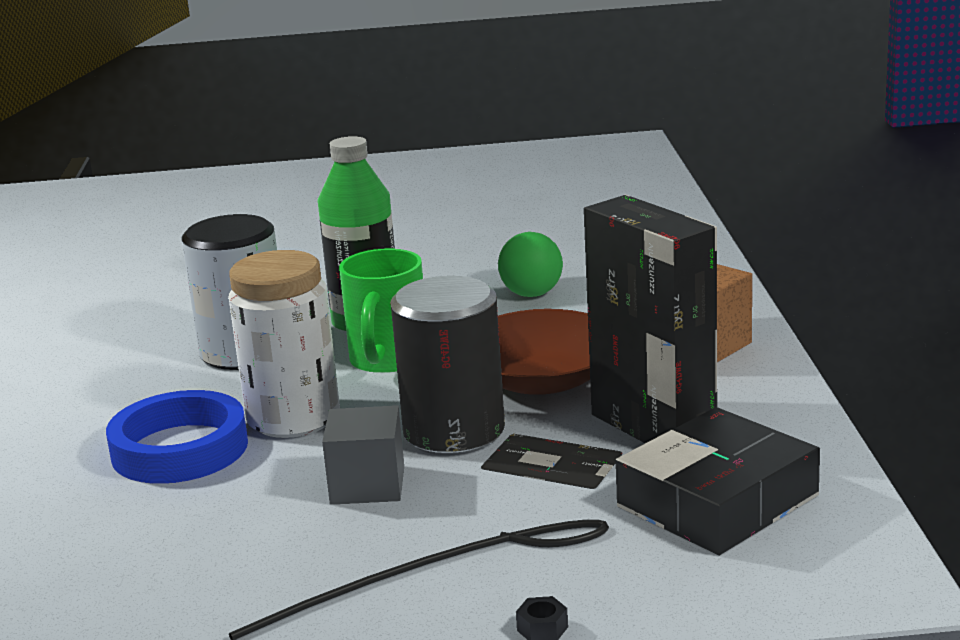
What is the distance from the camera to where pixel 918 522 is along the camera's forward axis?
2195mm

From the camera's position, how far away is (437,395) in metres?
1.039

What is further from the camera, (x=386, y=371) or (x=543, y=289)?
(x=543, y=289)

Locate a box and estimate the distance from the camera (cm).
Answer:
[650,316], 101.1 cm

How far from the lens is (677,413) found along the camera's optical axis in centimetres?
101.9

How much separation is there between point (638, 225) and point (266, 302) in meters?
0.267

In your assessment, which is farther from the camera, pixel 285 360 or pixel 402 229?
pixel 402 229

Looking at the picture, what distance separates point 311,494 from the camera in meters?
1.024

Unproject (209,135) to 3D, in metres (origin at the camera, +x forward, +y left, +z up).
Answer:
(4.317, 0.776, 0.530)

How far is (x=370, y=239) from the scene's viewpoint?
4.068 ft

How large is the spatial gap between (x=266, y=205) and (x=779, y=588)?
0.859 m

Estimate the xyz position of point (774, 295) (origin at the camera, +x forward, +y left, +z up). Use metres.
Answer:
(2.994, -0.586, 0.049)

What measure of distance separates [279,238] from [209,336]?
30.4 centimetres

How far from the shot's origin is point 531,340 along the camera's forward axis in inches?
47.40

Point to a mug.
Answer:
[374, 303]

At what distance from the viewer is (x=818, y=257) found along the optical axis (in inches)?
124.53

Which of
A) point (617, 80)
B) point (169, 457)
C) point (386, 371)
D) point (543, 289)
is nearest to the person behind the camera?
point (169, 457)

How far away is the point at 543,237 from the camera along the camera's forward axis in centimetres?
129.7

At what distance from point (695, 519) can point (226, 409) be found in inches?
14.44
